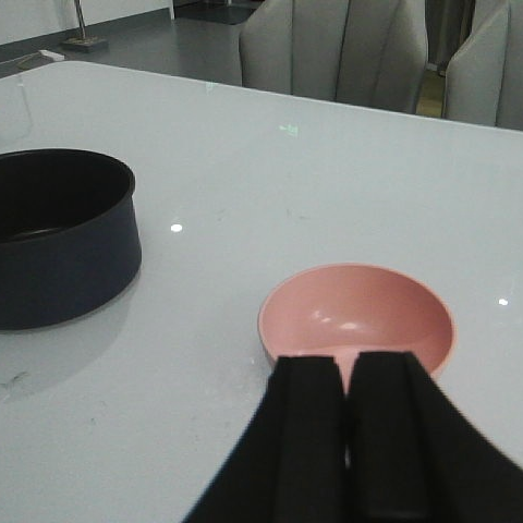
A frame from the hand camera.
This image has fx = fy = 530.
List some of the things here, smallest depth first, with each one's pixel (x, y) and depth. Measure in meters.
pink bowl: [341, 312], 0.415 m
gray upholstered chair: [360, 52], 1.346 m

